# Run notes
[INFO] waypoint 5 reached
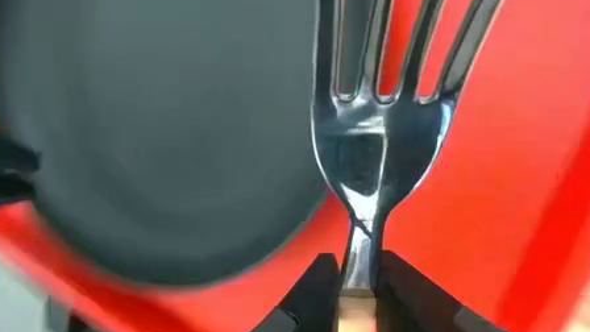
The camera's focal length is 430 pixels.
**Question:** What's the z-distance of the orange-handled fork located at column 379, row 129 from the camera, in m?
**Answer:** Around 0.084 m.

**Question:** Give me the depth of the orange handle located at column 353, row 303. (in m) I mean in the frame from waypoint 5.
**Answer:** Around 0.088 m.

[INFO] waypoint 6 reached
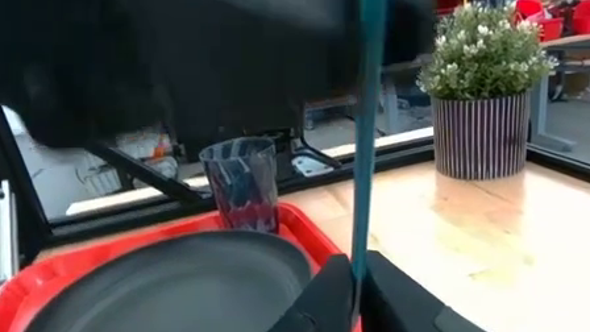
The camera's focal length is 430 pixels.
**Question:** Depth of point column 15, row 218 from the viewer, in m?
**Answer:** Around 0.544 m.

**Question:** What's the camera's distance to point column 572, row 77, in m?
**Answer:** Around 3.531 m.

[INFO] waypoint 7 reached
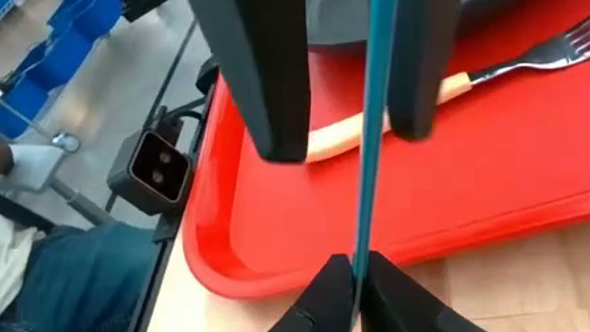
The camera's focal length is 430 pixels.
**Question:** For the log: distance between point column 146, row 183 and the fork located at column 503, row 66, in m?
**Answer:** Around 0.231 m.

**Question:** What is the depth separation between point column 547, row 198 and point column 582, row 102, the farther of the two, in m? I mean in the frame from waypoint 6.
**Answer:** Around 3.165 m.

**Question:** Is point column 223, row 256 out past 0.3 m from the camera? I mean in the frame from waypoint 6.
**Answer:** Yes.

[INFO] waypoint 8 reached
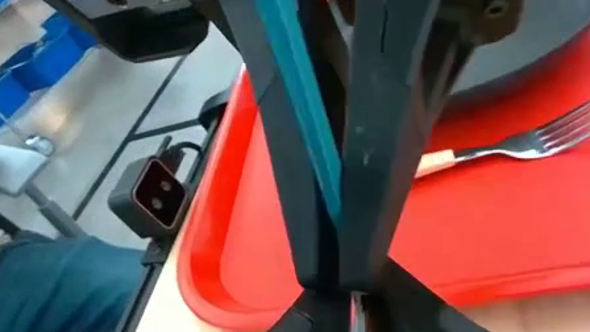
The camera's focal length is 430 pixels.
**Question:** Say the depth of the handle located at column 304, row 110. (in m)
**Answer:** Around 0.078 m.

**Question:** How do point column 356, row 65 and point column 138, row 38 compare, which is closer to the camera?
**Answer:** Point column 356, row 65.

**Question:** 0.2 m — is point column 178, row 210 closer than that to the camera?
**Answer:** No.

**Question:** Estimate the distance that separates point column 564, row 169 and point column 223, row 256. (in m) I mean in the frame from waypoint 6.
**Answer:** Around 0.467 m.

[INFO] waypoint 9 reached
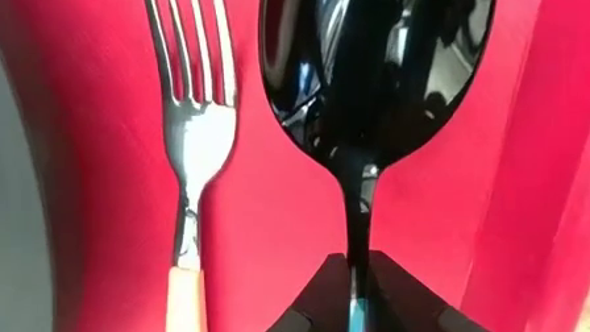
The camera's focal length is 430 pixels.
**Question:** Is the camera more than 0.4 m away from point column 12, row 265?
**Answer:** No.

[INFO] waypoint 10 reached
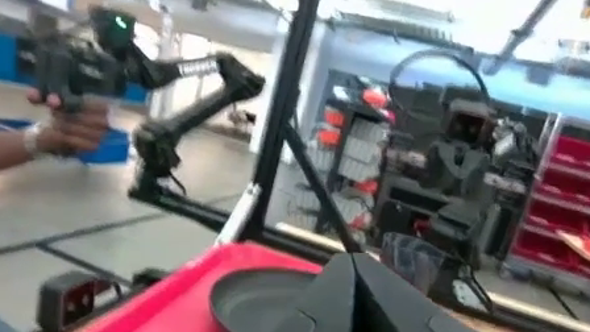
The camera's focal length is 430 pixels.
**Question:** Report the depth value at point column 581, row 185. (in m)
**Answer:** Around 3.439 m.

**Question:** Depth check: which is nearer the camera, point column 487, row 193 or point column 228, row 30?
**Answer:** Point column 487, row 193.

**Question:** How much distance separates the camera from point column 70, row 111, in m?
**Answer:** Around 0.653 m.

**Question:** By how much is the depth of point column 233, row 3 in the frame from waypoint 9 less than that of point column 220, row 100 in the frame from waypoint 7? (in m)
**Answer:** 0.228 m.

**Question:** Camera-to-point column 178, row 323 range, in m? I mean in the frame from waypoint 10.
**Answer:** Around 0.457 m.

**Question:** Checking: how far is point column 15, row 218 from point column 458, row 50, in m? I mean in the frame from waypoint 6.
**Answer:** Around 0.602 m.

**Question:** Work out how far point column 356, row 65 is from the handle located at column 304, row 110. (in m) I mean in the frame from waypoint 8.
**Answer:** Around 0.013 m.

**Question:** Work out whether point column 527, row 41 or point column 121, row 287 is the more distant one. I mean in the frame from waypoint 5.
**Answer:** Point column 121, row 287.

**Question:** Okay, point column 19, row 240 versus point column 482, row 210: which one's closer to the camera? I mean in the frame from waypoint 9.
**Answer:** Point column 482, row 210.

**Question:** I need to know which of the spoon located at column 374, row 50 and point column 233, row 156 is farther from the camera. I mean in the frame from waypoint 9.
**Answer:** Point column 233, row 156.

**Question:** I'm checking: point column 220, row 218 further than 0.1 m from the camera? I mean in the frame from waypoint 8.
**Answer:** Yes.

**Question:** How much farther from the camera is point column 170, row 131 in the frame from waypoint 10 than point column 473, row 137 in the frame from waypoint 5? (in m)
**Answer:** 0.680 m.

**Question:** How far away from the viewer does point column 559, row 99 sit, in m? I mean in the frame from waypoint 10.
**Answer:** Around 3.956 m.

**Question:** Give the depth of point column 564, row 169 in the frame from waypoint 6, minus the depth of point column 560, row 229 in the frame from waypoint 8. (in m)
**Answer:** 0.361 m.

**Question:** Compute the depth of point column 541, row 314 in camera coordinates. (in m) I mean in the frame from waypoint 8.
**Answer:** Around 0.179 m.

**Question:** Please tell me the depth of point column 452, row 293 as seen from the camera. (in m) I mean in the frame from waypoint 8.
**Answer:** Around 0.186 m.

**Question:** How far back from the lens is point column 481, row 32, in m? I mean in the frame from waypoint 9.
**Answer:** Around 0.077 m.

